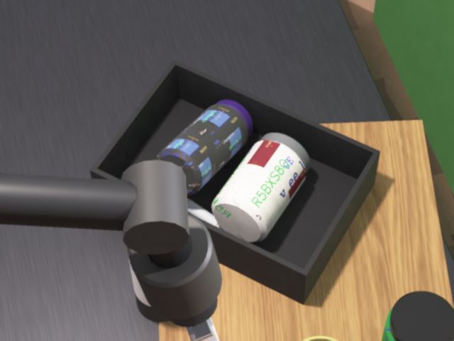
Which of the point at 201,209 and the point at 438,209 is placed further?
the point at 438,209

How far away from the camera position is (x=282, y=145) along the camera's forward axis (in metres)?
1.395

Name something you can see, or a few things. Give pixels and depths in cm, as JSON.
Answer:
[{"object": "jar", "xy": [261, 187], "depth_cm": 135.5}]

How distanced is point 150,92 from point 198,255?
527 mm

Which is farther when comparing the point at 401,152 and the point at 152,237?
the point at 401,152

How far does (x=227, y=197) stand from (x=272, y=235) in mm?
98

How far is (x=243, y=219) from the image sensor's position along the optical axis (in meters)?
1.355

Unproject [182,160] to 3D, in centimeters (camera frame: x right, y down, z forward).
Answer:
(-5.4, -1.2, 135.7)

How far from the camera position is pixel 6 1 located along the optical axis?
5.377 feet

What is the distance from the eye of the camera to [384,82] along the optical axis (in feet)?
8.037

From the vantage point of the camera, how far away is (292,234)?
1.413 m

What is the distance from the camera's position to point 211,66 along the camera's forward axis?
156.8cm

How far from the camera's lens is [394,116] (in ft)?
7.870

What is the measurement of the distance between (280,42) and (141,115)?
10.27 inches

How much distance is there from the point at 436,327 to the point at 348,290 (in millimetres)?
192

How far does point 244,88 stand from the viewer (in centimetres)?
154.6

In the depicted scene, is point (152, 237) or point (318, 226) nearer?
point (152, 237)

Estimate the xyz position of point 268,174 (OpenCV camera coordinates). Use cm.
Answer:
(5.1, 0.5, 136.7)
